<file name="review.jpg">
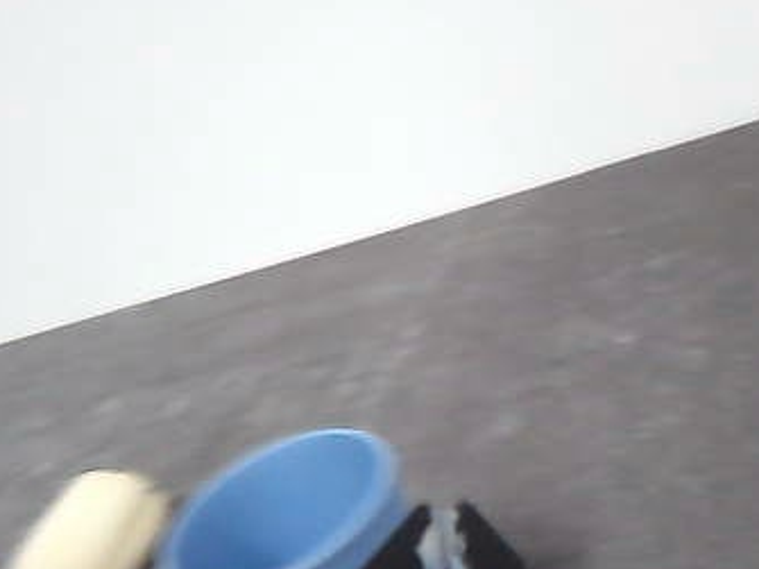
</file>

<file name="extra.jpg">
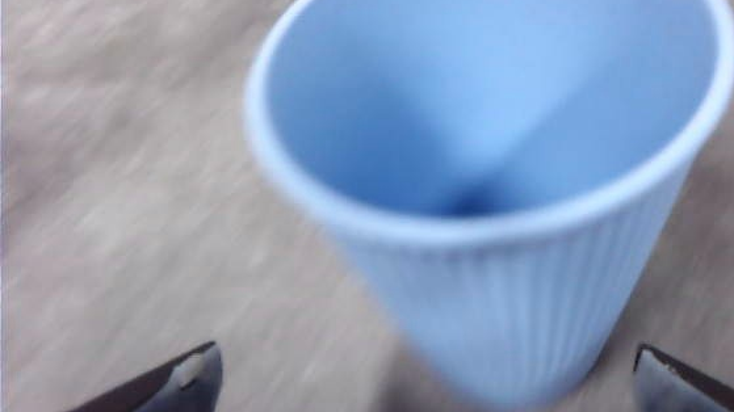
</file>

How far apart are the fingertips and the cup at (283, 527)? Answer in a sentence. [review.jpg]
I'd put it at 25.8 centimetres.
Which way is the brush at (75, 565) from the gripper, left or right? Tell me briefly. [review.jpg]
left
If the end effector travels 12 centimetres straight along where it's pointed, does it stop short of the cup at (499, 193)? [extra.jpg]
no
